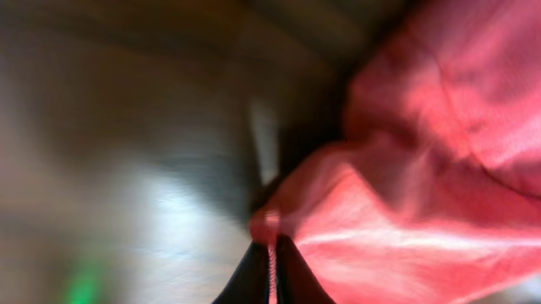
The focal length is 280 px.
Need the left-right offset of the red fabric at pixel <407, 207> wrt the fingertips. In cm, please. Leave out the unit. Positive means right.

4.6

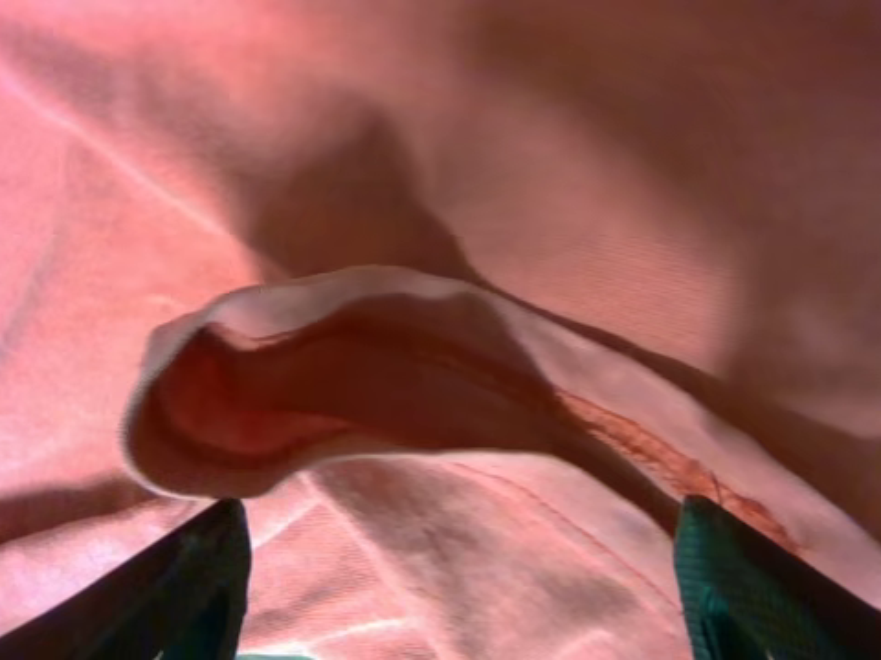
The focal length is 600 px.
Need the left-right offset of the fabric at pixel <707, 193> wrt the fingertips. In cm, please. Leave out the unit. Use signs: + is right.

4.2

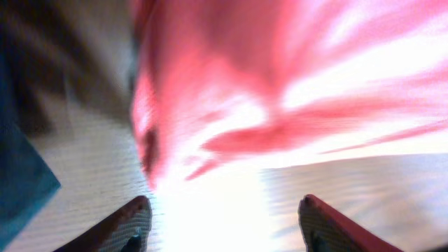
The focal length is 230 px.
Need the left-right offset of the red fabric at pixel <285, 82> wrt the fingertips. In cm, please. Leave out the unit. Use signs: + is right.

3.1

